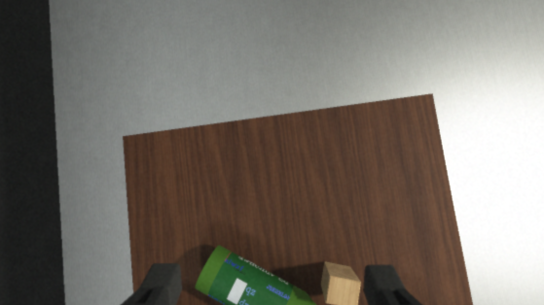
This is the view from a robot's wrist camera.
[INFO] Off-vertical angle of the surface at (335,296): 90 degrees
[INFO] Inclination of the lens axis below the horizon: 82 degrees
